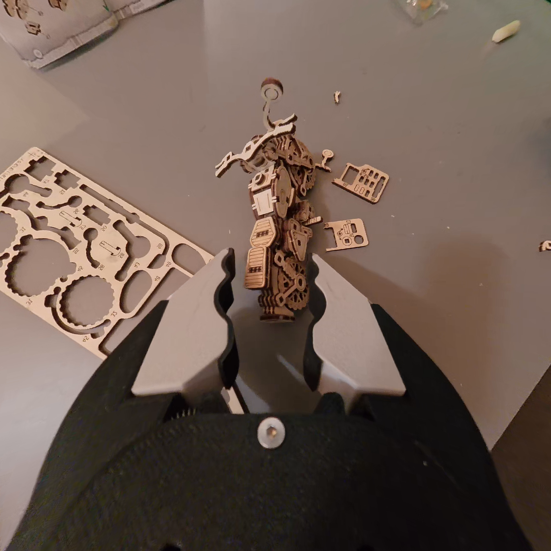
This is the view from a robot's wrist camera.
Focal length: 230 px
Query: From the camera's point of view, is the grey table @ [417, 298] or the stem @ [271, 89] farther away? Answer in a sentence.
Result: As for the stem @ [271, 89] and the grey table @ [417, 298], the farther away is the grey table.
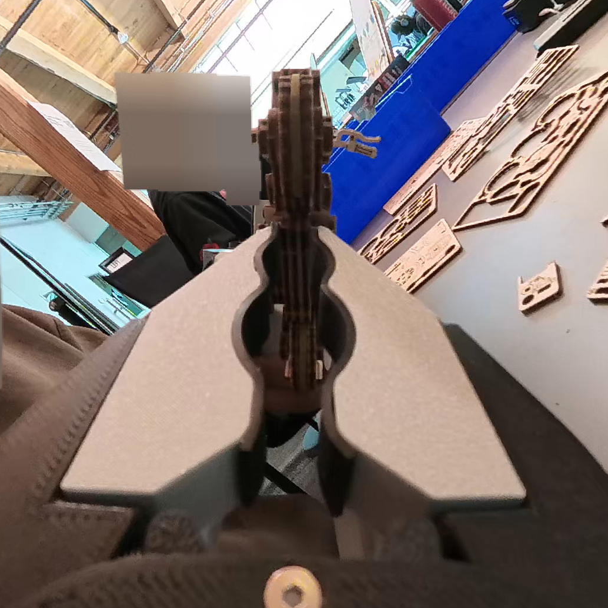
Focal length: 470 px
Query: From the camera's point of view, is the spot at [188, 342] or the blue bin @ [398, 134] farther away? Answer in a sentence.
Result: As for the blue bin @ [398, 134] and the spot at [188, 342], the farther away is the blue bin @ [398, 134].
